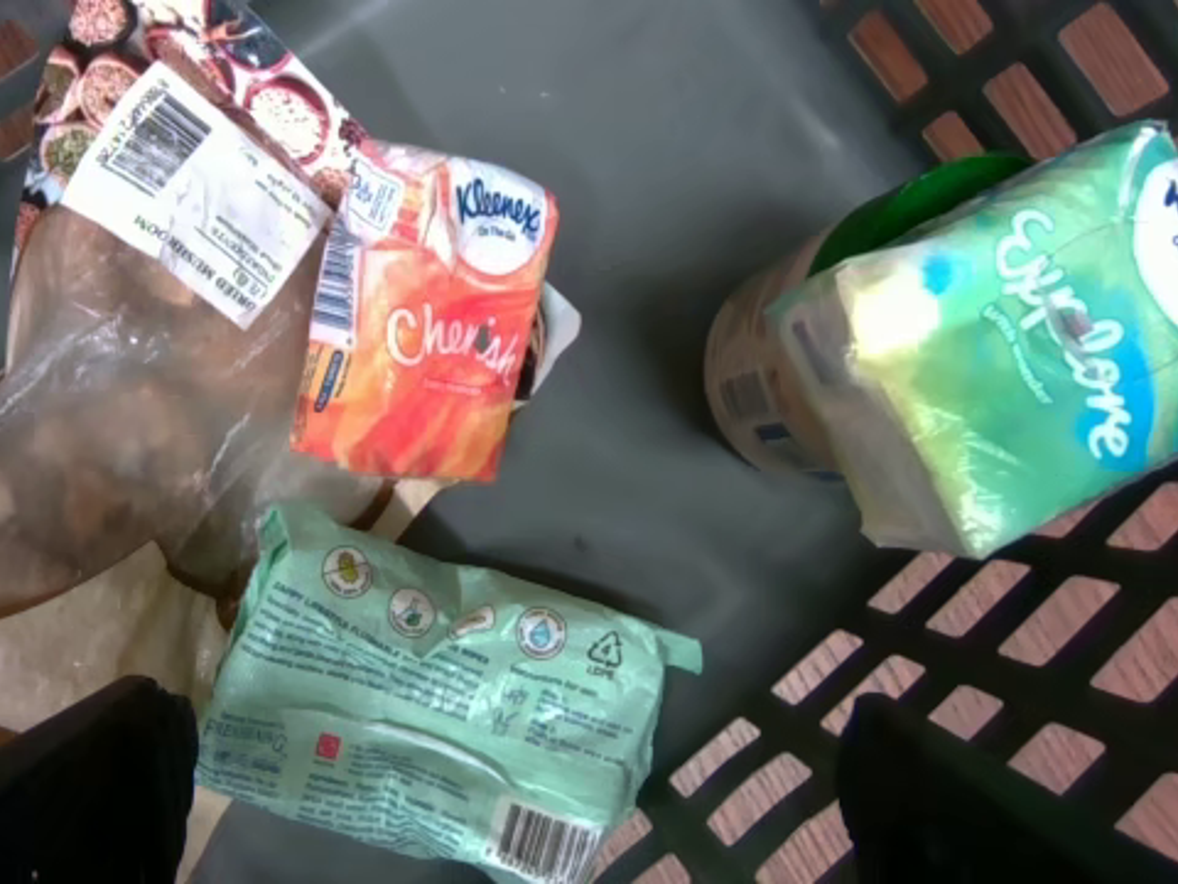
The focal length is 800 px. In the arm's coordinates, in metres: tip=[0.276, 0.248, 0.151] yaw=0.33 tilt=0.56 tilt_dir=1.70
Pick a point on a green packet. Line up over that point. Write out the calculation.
Green packet: at (433, 715)
Spot straight below the gripper: (450, 616)
Gap right in the picture ≈ -0.004 m
Gap up in the picture ≈ -0.024 m
Picture right, in the arm's axes = (cos(yaw), sin(yaw)) = (cos(0.33), sin(0.33)) = (0.946, 0.324)
Picture up, in the arm's axes = (-sin(yaw), cos(yaw)) = (-0.324, 0.946)
Move = gap right × picture right + gap up × picture up = -0.004 × (0.946, 0.324) + (-0.024) × (-0.324, 0.946) = (0.004, -0.024) m
Goal = tip + move = (0.276, 0.248) + (0.004, -0.024) = (0.280, 0.224) m
Length of the move = √(0.004² + (-0.024)²) = 0.024 m
Lined up before the move (within 0.02 m)? 0.024 ≥ 0.02, so no
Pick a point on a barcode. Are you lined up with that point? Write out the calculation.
Barcode: at (170, 133)
Spot straight below the gripper: (450, 616)
Gap right in the picture ≈ -0.063 m
Gap up in the picture ≈ 0.105 m
Picture right, in the arm's axes = (cos(yaw), sin(yaw)) = (cos(0.33), sin(0.33)) = (0.946, 0.324)
Picture up, in the arm's axes = (-sin(yaw), cos(yaw)) = (-0.324, 0.946)
Move = gap right × picture right + gap up × picture up = -0.063 × (0.946, 0.324) + 0.105 × (-0.324, 0.946) = (-0.094, 0.079) m
Goal = tip + move = (0.276, 0.248) + (-0.094, 0.079) = (0.182, 0.327) m
Length of the move = √((-0.094)² + 0.079²) = 0.123 m
Lined up (within 0.02 m)? 0.123 ≥ 0.02, so no
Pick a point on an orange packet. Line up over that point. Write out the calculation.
Orange packet: at (442, 229)
Spot straight below the gripper: (450, 616)
Gap right in the picture ≈ -0.005 m
Gap up in the picture ≈ 0.087 m
Picture right, in the arm's axes = (cos(yaw), sin(yaw)) = (cos(0.33), sin(0.33)) = (0.946, 0.324)
Picture up, in the arm's axes = (-sin(yaw), cos(yaw)) = (-0.324, 0.946)
Move = gap right × picture right + gap up × picture up = -0.005 × (0.946, 0.324) + 0.087 × (-0.324, 0.946) = (-0.033, 0.081) m
Goal = tip + move = (0.276, 0.248) + (-0.033, 0.081) = (0.243, 0.329) m
Length of the move = √((-0.033)² + 0.081²) = 0.087 m
Lined up before the move (within 0.02 m)? 0.087 ≥ 0.02, so no
